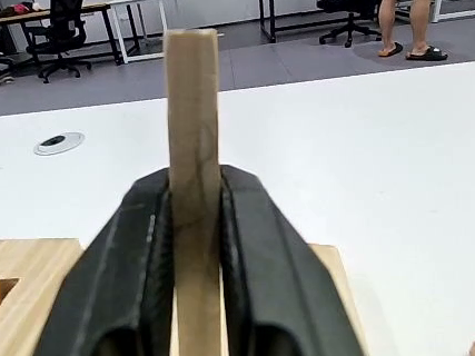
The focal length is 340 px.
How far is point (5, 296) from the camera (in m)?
0.175
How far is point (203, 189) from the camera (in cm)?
7.9
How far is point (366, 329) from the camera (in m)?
0.155
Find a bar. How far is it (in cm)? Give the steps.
Pixel: (194, 177)
Opposite edges: (171, 204), (218, 203)
Span in pixels = sqrt((218 - 171)**2 + (204 - 203)**2) = 47 px
Actual span ~ 1.1 cm
Depth = focal length * actual span / span in pixels = 340 * 1.1 / 47 = 8.0 cm
